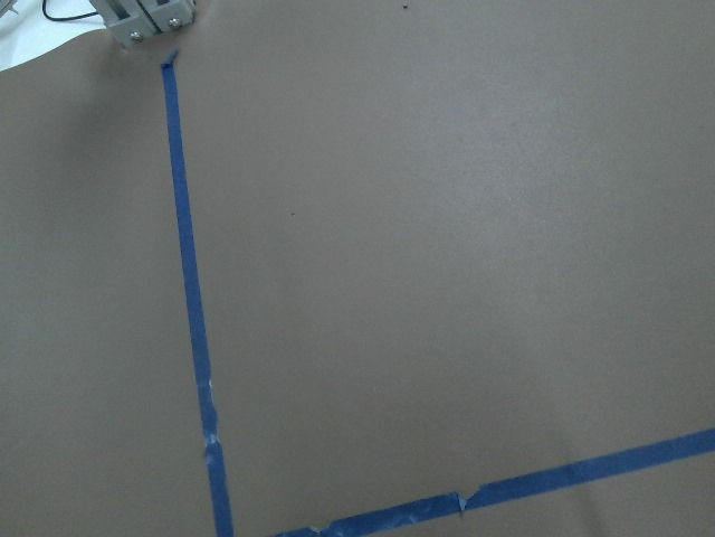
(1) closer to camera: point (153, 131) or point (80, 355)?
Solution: point (80, 355)
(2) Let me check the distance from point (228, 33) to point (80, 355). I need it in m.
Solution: 0.260
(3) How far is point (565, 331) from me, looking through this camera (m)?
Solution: 0.278
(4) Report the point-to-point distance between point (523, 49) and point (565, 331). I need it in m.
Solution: 0.191
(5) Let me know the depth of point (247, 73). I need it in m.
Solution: 0.384
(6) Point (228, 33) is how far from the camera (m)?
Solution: 0.402
